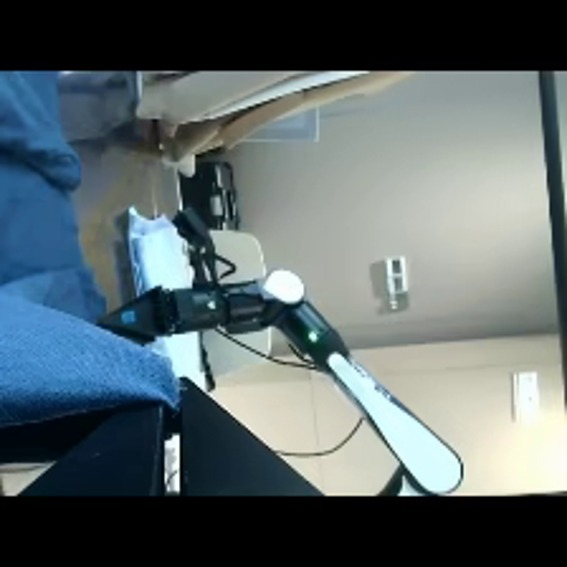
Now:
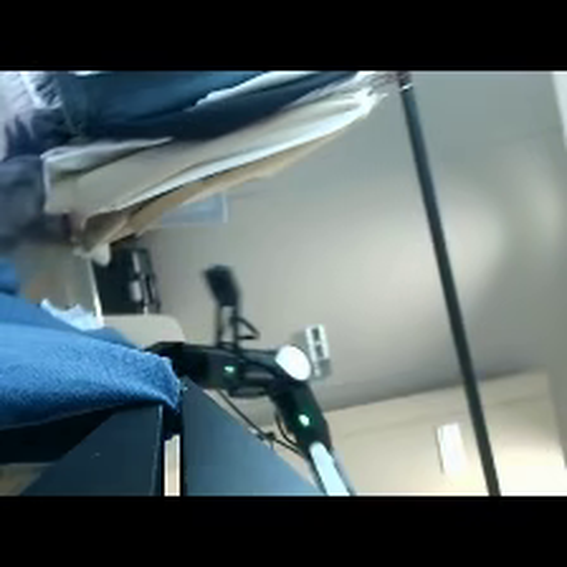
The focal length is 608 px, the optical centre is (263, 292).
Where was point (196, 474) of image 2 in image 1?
on the gripper
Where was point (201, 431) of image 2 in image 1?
on the gripper
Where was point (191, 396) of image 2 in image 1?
on the gripper
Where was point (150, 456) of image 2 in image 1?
on the gripper
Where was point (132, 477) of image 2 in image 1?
on the gripper
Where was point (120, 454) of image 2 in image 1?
on the gripper
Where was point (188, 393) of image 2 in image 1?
on the gripper
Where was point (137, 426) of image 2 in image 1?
on the gripper
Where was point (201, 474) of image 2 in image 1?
on the gripper
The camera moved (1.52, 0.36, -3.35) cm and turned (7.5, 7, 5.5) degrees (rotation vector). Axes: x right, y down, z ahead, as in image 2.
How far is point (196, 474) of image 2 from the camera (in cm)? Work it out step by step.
In image 1: it moves with the camera, so can't triangulate
Depth: about 10.8 cm
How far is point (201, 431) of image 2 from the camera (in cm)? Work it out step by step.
In image 1: it moves with the camera, so can't triangulate
Depth: about 12.4 cm
